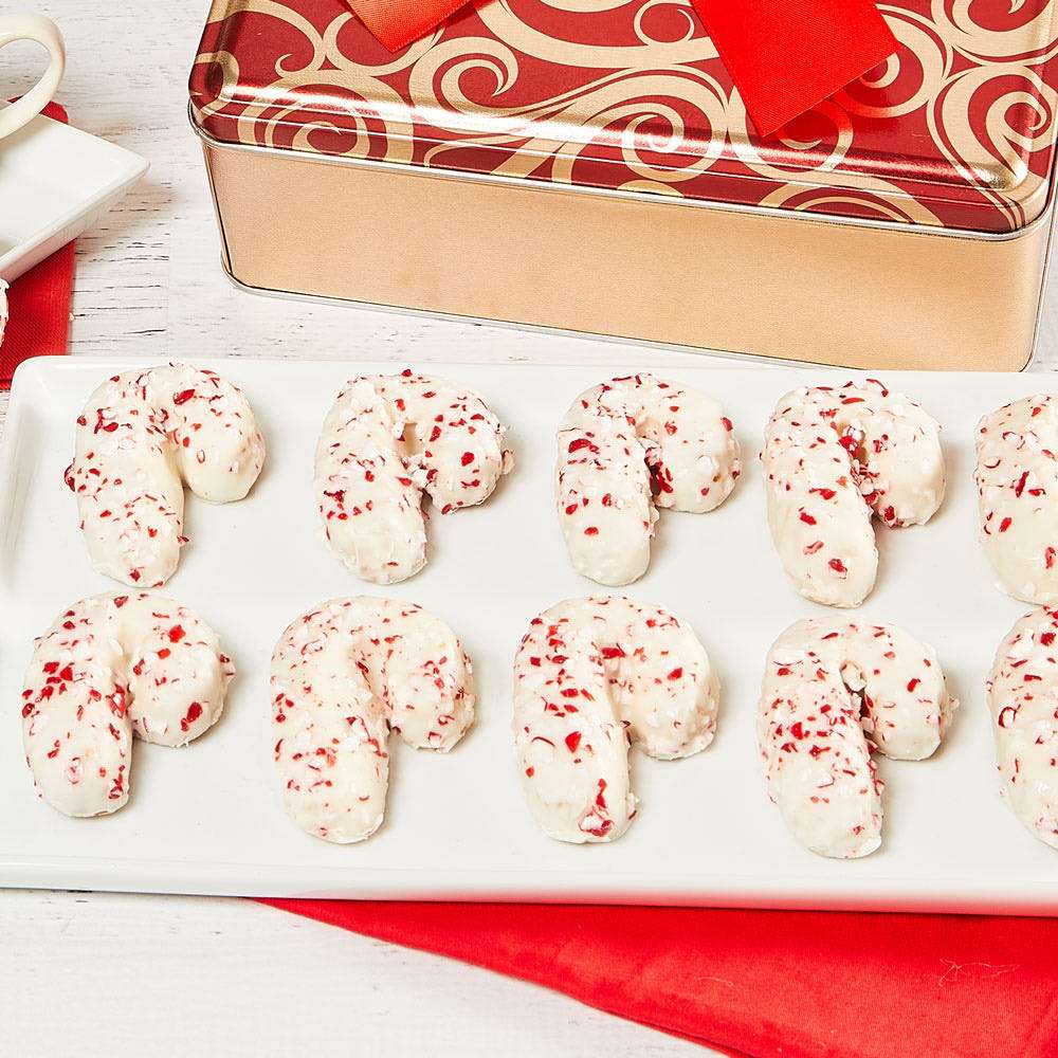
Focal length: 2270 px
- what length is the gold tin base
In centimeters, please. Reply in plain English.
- A ruler laid along the gold tin base would read about 22.5cm.
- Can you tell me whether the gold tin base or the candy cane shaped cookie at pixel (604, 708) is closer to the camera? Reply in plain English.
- Comparing the gold tin base and the candy cane shaped cookie at pixel (604, 708), the smaller distance from the camera belongs to the candy cane shaped cookie.
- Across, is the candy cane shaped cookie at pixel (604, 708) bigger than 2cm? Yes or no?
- yes
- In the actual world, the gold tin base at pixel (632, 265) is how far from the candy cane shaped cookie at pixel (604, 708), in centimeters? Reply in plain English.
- The gold tin base at pixel (632, 265) and the candy cane shaped cookie at pixel (604, 708) sit about 14.3cm from each other.
